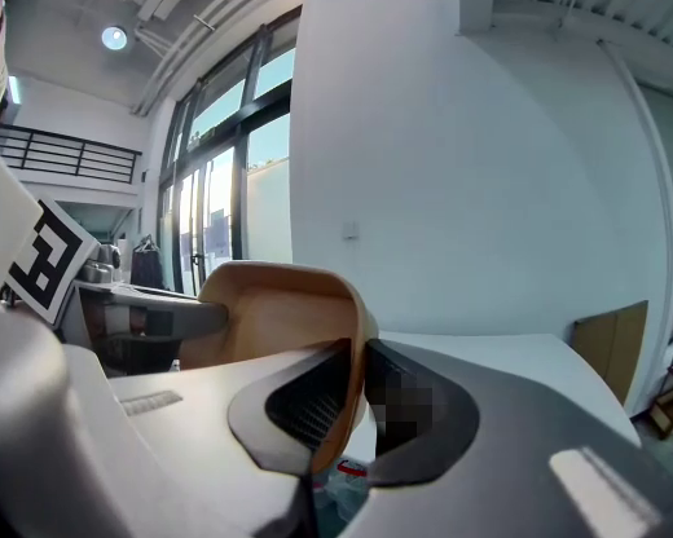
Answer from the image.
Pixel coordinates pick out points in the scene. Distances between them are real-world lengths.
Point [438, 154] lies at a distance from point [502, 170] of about 11.8 in.
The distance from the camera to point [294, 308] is 6.3 in.
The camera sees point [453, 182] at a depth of 27.7 in.
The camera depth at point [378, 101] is 31.1 in.
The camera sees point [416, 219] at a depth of 31.6 in.
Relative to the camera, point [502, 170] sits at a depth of 23.3 in.
